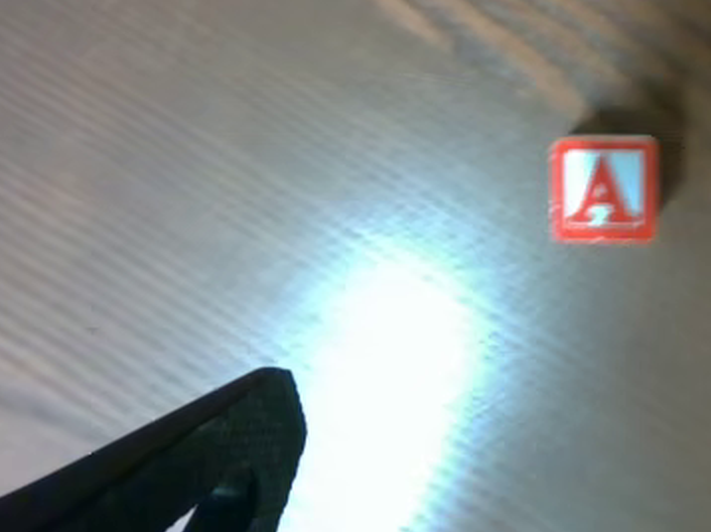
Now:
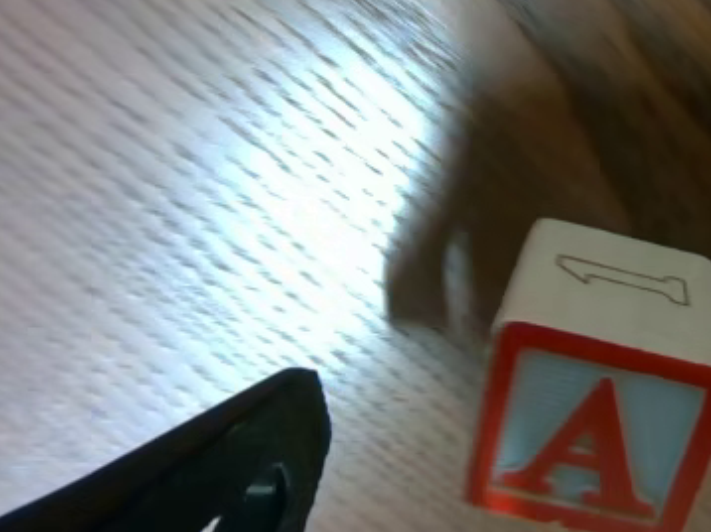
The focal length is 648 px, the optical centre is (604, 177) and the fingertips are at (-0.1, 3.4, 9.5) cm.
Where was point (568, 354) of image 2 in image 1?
[583, 148]
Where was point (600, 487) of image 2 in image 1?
[611, 212]
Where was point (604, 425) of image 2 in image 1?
[605, 180]
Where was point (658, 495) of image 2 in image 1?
[638, 209]
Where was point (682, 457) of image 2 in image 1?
[644, 187]
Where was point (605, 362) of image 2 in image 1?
[598, 148]
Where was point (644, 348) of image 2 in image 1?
[613, 136]
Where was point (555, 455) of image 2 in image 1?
[588, 201]
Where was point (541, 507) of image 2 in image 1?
[589, 230]
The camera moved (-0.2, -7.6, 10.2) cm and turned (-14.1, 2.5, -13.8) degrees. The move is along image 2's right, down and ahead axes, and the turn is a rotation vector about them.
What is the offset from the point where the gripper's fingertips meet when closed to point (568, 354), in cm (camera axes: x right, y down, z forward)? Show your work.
In image 1: (583, 148)
Lens distortion: small
With the camera's turn undone = (583, 148) rotated by (14.1, -2.5, 13.8) degrees = (581, -24)
Shift in y = -24 - 354 = -378 px
Pixels from centre = -24 - 177 = -201 px
Depth = (focal length * move down - pixels from centre * move ahead) / shift = (648 * (-7.6) - (-201) * 10.2) / (-378) = (-4924.8 - (-2050.2)) / (-378) = -2874.6 / (-378) = 7.6 cm
Right of the camera = (x - centre x) * depth / focal length = (568 - 604) * 7.6 / 648 = -0.4 cm
Down from the camera = (y - centre y) * depth / focal length = (354 - 177) * 7.6 / 648 = 2.1 cm
From the fingertips = (right, down, depth) - fingertips = (-0.4, 2.1, 7.6) - (-0.1, 3.4, 9.5) = (-0.3, -1.3, -1.9) cm
Between the fingers? no
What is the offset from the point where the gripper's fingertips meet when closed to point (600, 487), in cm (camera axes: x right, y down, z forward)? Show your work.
In image 1: (611, 212)
Lens distortion: small
With the camera's turn undone = (611, 212) rotated by (14.1, -2.5, 13.8) degrees = (593, 50)
Shift in y = 50 - 487 = -437 px
Pixels from centre = 50 - 177 = -127 px
Depth = (focal length * move down - pixels from centre * move ahead) / shift = (648 * (-7.6) - (-127) * 10.2) / (-437) = (-4924.8 - (-1295.4)) / (-437) = -3629.4 / (-437) = 8.3 cm
Right of the camera = (x - centre x) * depth / focal length = (600 - 604) * 8.3 / 648 = -0.1 cm
Down from the camera = (y - centre y) * depth / focal length = (487 - 177) * 8.3 / 648 = 4.0 cm
From the fingertips = (right, down, depth) - fingertips = (-0.1, 4.0, 8.3) - (-0.1, 3.4, 9.5) = (0.0, 0.6, -1.2) cm
Between the fingers? yes
